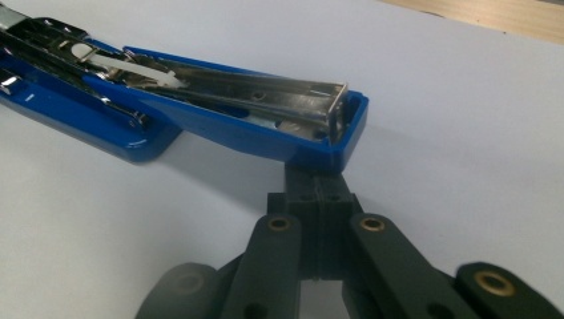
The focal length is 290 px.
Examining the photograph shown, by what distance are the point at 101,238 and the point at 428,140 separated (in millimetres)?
147

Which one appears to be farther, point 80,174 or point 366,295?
point 80,174

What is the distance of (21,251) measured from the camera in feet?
0.362

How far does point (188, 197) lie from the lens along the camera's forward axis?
4.78 inches

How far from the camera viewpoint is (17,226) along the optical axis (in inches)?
4.57

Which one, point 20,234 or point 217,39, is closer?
point 20,234

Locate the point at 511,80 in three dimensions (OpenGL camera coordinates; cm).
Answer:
(12.5, 4.3, -15.6)

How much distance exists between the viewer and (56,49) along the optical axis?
130 millimetres

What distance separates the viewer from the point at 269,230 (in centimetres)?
6.7

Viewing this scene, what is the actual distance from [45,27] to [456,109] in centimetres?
20.7

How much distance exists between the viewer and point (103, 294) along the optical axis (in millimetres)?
101

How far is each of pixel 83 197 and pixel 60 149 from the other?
33 mm

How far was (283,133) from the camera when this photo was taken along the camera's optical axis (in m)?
0.079

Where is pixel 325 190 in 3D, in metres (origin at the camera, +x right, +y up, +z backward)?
(0.012, -0.009, -0.079)

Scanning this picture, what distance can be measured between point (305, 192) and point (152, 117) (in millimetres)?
86

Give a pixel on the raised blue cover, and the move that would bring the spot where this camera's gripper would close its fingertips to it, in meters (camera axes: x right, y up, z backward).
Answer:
(266, 136), offset (-0.013, 0.013, 0.033)

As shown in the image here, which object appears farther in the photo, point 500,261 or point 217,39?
point 217,39

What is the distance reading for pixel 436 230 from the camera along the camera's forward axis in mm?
111
